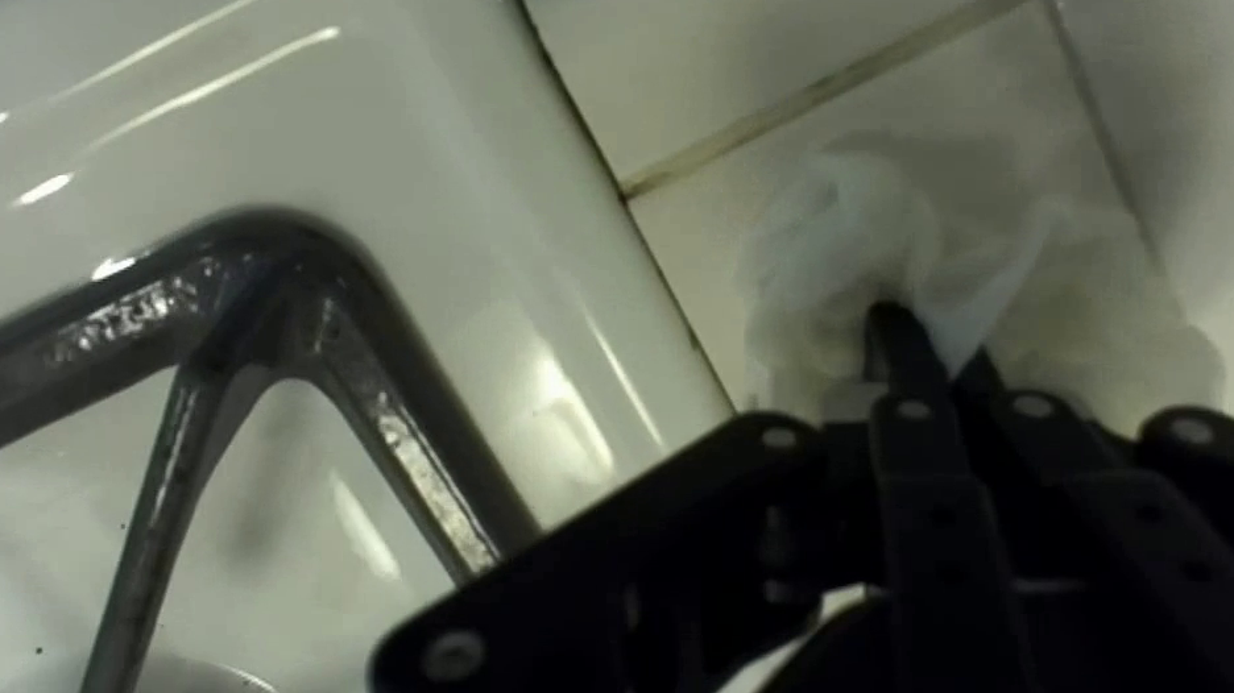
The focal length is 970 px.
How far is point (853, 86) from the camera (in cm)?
16.4
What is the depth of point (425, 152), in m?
0.163
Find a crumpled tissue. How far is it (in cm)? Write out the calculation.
Location: (841, 247)
Edges: (738, 273), (1170, 286)
Apparent span = sqrt((1170 - 738)**2 + (286 - 273)**2) = 432 px
Physical span ~ 7.7 cm
Distance = focal length * physical span / apparent span = 970 * 7.7 / 432 = 17.3 cm
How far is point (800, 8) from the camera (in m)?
0.160
